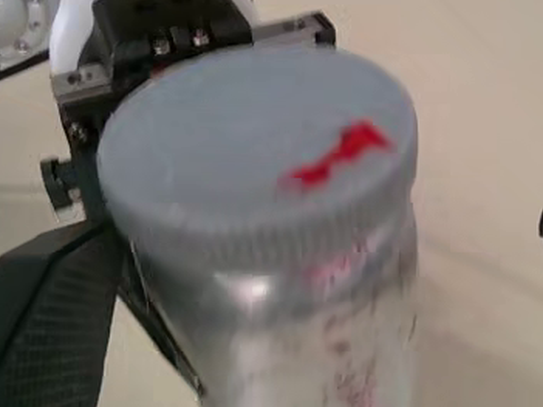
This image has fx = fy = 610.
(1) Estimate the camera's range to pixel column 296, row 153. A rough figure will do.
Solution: 85 millimetres
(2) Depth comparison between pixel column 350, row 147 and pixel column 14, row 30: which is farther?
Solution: pixel column 14, row 30
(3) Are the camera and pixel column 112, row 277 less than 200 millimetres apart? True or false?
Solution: true
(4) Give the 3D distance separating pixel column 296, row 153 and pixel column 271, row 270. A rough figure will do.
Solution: 17 millimetres
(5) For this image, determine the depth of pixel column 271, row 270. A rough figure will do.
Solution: 82 millimetres
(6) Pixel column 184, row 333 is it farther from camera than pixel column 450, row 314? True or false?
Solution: false
